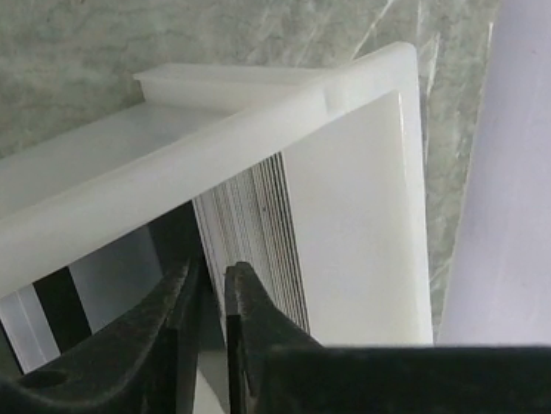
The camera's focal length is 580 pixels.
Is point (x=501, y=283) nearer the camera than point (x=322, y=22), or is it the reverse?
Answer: Point (x=322, y=22), it seems.
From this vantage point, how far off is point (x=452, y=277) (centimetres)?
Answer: Its depth is about 43.4 cm.
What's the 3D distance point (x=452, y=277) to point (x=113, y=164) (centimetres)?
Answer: roughly 34.6 cm
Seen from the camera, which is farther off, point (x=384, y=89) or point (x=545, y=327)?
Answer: That would be point (x=545, y=327).
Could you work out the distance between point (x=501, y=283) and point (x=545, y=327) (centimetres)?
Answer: About 3.9 cm, straight-line.
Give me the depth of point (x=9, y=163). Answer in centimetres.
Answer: That's 15.5 cm.
